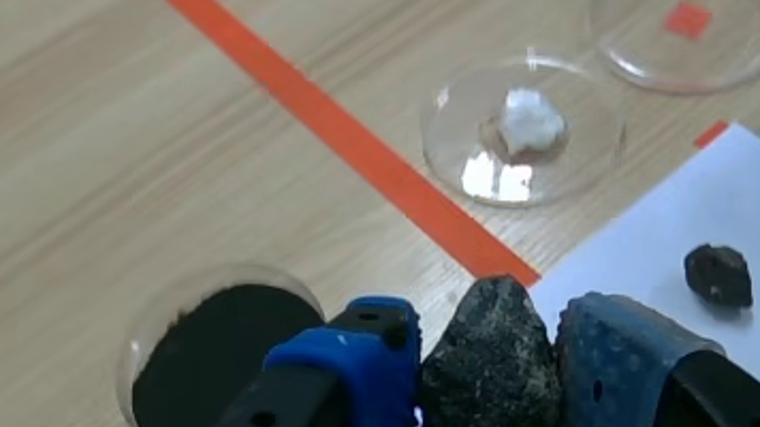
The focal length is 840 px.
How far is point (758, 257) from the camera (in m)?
0.331
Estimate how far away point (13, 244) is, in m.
0.388
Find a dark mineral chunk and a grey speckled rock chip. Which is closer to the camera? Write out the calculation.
Dark mineral chunk: at (716, 267), depth ≈ 31.2 cm
Grey speckled rock chip: at (487, 378), depth ≈ 13.1 cm
Compare the depths: 13.1 < 31.2
Closer: grey speckled rock chip
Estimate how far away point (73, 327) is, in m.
0.359
